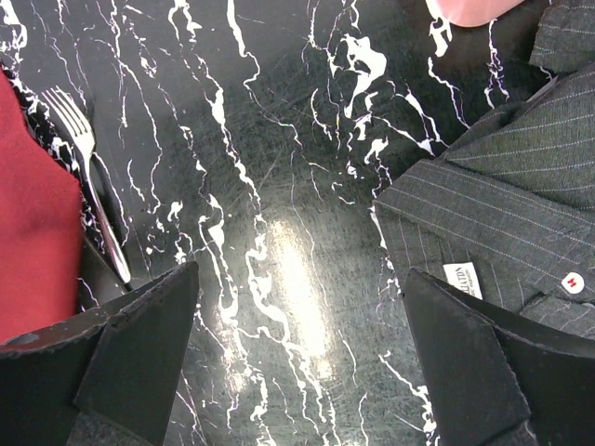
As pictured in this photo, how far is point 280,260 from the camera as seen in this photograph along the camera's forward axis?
0.314 m

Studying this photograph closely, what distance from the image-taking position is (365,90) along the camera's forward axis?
10.52 inches

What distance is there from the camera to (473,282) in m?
0.218

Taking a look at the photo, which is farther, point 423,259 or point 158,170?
point 158,170

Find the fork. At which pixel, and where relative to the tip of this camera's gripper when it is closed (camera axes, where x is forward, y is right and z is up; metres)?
[88,153], offset (0.207, -0.208, 0.092)

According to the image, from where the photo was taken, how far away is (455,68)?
247 mm

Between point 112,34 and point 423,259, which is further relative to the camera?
point 112,34

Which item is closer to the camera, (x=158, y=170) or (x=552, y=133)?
(x=552, y=133)

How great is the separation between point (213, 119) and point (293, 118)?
0.236ft

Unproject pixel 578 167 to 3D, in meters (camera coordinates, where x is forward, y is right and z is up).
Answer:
(0.185, 0.143, 0.031)

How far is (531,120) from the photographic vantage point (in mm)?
188

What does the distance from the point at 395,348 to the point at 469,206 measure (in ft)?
0.468

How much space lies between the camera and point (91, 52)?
33.5 centimetres

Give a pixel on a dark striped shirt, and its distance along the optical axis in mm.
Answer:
(507, 195), 201 mm

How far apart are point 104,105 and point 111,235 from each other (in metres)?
0.126

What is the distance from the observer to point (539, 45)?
0.201m

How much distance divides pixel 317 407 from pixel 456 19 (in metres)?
0.326

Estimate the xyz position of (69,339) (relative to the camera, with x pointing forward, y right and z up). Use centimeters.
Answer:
(7.5, -4.8, -2.3)

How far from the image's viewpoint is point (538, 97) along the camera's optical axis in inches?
7.98
